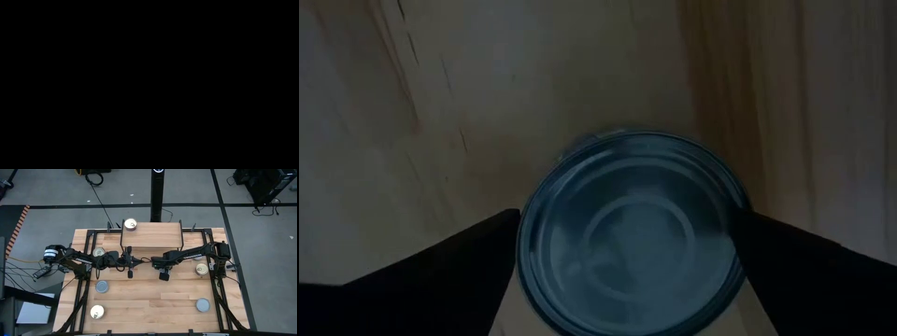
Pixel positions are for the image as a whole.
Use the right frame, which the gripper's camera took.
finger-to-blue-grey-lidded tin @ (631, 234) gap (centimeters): 0.5
